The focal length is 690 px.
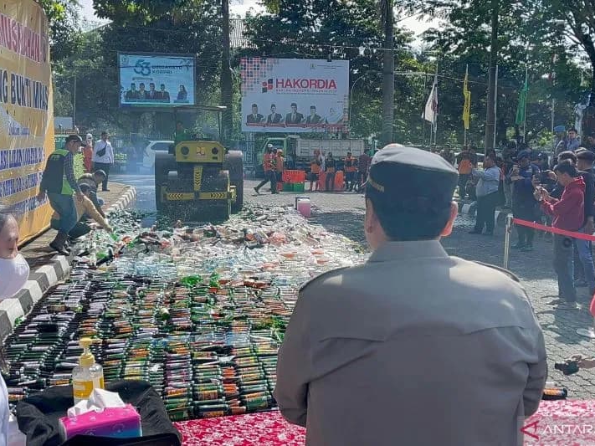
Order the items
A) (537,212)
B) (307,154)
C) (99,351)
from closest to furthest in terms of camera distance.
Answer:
(99,351) → (537,212) → (307,154)

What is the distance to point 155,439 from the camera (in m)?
2.69

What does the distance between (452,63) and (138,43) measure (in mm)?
18299

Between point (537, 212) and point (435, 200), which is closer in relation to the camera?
point (435, 200)

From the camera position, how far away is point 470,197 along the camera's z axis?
1867cm

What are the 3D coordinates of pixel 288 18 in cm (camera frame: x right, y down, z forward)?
(-51, -1118, 3793)

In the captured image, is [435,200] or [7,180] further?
[7,180]

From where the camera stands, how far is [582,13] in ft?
53.6

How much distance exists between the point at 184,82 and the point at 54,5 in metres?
19.6

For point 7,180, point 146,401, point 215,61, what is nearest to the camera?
point 146,401

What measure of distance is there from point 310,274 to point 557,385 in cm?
411

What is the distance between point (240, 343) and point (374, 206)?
13.0ft

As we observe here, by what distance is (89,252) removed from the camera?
976cm

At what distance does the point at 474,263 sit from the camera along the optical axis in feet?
6.38

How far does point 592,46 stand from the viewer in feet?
58.9

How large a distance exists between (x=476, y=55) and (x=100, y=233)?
43.8 feet

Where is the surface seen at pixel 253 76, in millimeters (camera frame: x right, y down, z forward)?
(-2018, -6788, 32091)

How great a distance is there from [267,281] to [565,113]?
37.7 metres

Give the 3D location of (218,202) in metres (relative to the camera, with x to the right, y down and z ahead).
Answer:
(-1.56, -0.40, 13.73)

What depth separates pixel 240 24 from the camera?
48.5 metres

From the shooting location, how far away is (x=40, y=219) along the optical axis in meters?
11.6

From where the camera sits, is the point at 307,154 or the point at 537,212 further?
the point at 307,154

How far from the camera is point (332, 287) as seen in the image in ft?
5.88
